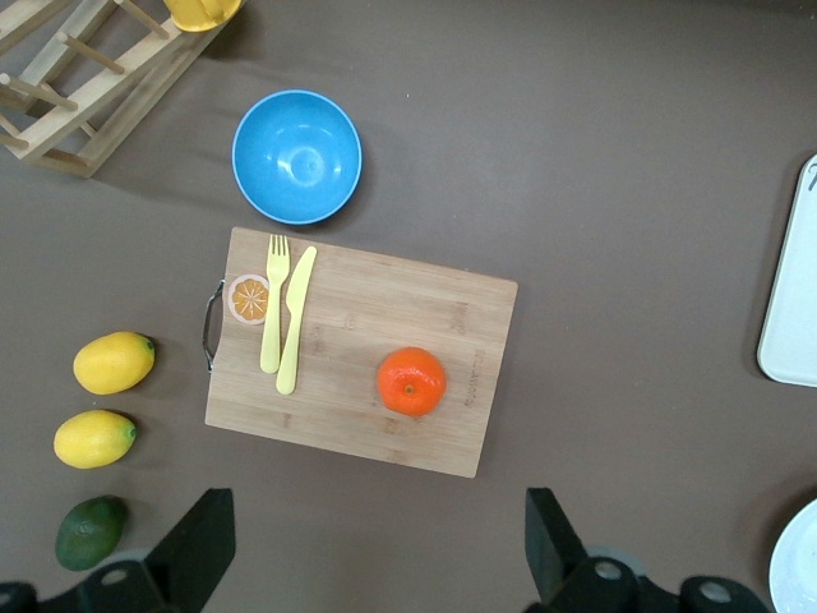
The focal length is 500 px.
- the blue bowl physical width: 14 cm
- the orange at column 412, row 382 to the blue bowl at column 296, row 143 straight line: 29 cm
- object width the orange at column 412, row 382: 7 cm
